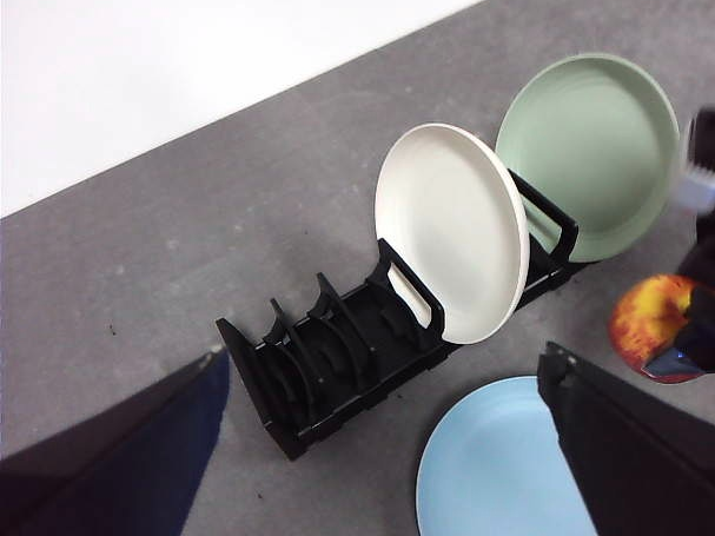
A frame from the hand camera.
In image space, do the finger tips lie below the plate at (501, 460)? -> no
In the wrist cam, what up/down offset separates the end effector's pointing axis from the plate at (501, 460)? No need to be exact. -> down by 25 centimeters
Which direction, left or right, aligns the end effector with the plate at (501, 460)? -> right
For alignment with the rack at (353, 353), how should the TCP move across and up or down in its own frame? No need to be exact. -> left by 3 centimeters, then down by 19 centimeters
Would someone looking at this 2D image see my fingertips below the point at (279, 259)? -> yes
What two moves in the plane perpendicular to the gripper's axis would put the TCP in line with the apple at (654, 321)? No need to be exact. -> right by 18 centimeters, then down by 9 centimeters
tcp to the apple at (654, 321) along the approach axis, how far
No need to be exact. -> about 20 centimeters
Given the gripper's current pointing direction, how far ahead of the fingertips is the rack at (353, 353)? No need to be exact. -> about 33 centimeters
